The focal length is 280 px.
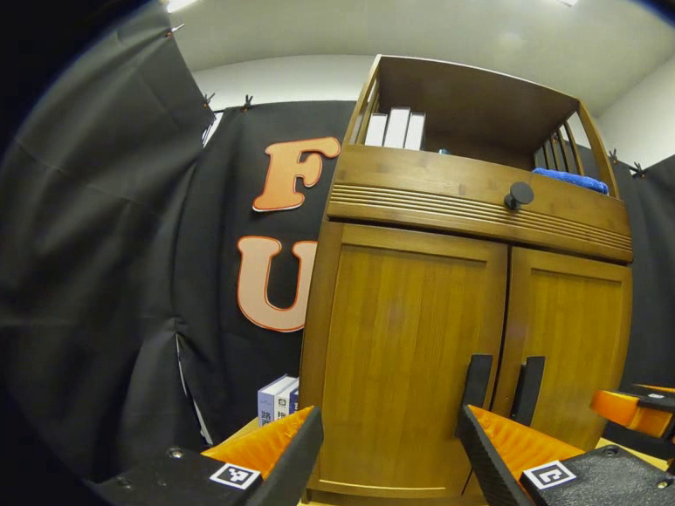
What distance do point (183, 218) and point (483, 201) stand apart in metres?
0.844

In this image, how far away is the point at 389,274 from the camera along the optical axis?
1.203ft

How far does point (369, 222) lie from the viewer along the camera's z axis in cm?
39.1

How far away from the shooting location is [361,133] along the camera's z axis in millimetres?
520

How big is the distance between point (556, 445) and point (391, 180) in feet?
1.299

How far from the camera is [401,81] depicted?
2.025 feet

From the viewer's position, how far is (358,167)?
410 millimetres

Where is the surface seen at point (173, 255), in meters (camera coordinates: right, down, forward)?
(-0.522, -0.005, 0.778)

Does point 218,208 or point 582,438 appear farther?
point 218,208

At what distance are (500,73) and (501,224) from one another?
1.728 feet

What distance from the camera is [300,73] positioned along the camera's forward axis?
122.6cm

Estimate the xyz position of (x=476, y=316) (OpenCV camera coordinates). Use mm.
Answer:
(184, 96, 338)

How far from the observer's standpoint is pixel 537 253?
33.6cm

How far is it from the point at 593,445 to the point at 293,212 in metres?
1.006

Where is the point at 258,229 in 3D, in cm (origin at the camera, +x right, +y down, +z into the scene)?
(-24.5, -8.2, 84.7)

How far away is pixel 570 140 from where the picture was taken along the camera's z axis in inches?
19.50

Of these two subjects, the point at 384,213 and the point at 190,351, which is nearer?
the point at 384,213

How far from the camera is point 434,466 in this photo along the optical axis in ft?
0.957

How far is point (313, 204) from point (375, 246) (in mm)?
494

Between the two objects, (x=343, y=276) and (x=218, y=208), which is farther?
(x=218, y=208)

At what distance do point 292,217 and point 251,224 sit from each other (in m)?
0.138
